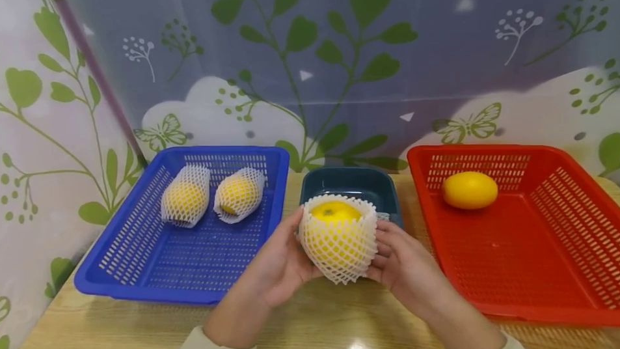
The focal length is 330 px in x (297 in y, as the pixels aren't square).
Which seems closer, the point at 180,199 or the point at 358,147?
the point at 180,199

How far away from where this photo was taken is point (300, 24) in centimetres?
52.6

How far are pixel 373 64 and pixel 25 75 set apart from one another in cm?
53.7

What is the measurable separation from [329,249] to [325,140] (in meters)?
0.37

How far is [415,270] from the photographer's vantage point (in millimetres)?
345

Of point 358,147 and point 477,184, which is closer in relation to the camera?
point 477,184

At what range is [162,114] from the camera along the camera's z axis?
656 mm

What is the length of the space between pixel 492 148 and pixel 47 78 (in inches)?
30.35

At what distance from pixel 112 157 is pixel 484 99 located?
71.1 cm

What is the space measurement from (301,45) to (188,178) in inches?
12.98

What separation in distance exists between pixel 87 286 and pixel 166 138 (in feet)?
1.23

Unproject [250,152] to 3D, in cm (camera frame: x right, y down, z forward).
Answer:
(-12.2, -4.8, 65.5)

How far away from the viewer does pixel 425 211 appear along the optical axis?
0.50 meters

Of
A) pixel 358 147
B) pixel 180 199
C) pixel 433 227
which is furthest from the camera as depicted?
pixel 358 147

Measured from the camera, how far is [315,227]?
0.34 meters

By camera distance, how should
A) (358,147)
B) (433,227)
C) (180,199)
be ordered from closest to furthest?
(433,227), (180,199), (358,147)

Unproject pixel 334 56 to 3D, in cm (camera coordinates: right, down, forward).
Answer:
(3.9, -21.6, 55.4)

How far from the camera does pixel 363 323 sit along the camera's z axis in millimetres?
464

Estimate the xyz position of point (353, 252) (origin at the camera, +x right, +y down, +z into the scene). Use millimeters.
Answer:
(46, 92, 351)

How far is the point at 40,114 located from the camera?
1.585 feet

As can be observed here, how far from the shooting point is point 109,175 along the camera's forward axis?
0.63m

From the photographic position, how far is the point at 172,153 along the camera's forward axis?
25.37 inches

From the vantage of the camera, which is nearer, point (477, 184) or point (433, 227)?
point (433, 227)
